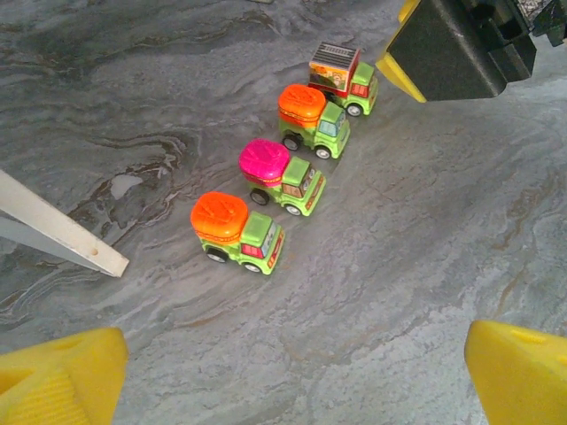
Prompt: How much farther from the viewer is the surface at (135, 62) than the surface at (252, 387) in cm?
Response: ~12.1 centimetres.

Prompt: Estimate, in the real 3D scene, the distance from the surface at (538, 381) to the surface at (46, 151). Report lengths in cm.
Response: ~30.7 centimetres.

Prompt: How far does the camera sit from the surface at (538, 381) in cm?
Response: ~6.8 centimetres.

